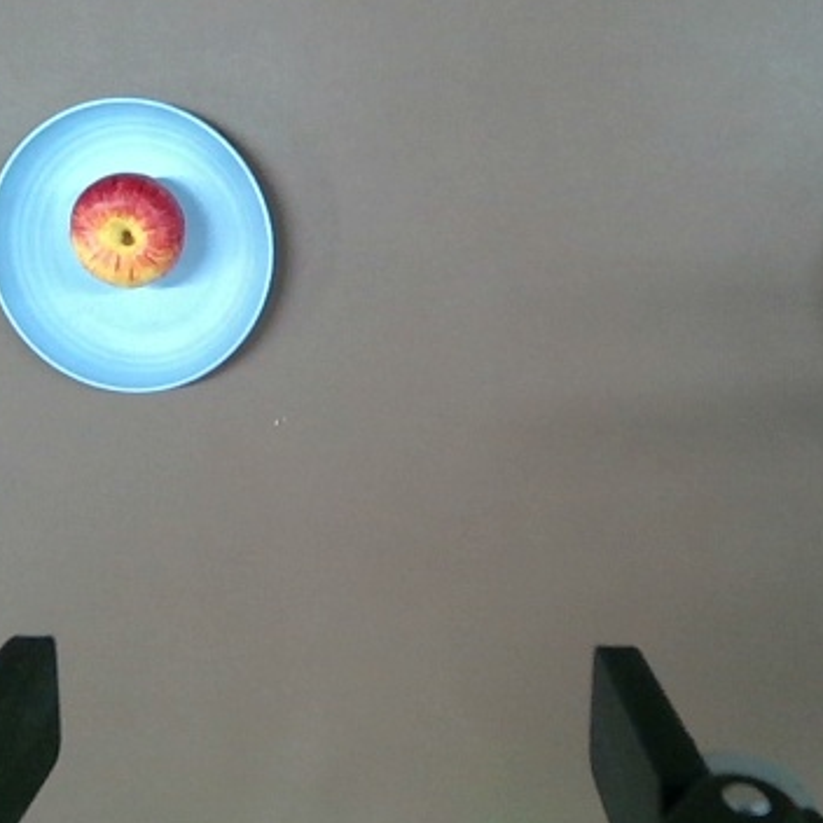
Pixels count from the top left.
Tell me the distance from the viewpoint to the apple. Roughly is fine.
Approximately 565 millimetres.
Does the apple surpass 40 millimetres in width? Write 1 for yes and 0 for no.
1
I'd like the distance from the camera to the blue plate. Roughly is fine.
Close to 639 millimetres.
